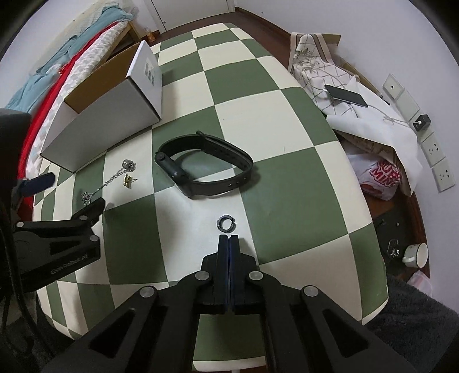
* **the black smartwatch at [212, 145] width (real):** 2 inches
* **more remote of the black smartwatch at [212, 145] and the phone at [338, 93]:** the phone
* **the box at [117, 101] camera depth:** 5 inches
